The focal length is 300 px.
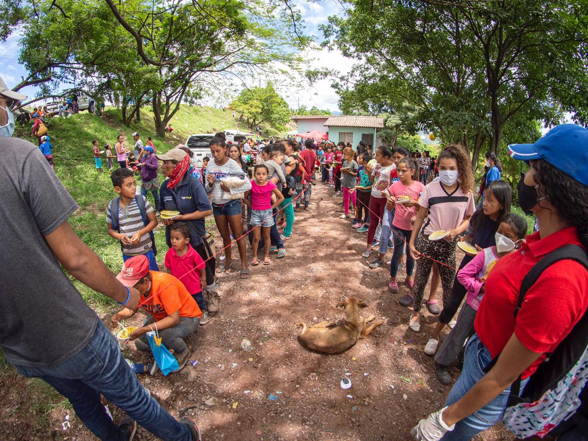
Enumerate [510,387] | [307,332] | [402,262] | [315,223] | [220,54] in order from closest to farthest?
[510,387]
[307,332]
[402,262]
[315,223]
[220,54]

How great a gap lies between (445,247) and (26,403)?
418 cm

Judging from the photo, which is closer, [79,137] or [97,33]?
[97,33]

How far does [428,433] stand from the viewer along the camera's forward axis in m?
1.63

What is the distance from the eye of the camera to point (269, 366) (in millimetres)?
3024

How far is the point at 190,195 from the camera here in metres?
3.80

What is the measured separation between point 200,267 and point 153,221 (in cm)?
75

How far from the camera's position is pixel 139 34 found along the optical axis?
500 cm

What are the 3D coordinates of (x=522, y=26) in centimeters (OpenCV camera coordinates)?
(587, -496, 755)

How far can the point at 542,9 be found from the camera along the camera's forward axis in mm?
6816

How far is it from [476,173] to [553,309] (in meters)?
20.7

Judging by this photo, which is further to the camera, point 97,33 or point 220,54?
point 220,54

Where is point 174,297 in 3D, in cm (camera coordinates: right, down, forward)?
(-111, 72, 285)

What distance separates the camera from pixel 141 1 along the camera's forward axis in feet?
42.4

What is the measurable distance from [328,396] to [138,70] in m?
11.6

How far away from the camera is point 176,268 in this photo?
3.42 metres

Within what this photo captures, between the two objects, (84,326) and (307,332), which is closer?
(84,326)

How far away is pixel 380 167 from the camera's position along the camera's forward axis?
5.16m

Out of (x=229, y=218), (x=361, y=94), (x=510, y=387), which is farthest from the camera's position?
(x=361, y=94)

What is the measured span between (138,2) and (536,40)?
14.9m

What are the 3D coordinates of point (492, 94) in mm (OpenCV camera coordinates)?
(6506, -4120, 9688)

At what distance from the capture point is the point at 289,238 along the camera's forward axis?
6408 mm

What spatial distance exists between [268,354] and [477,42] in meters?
12.1
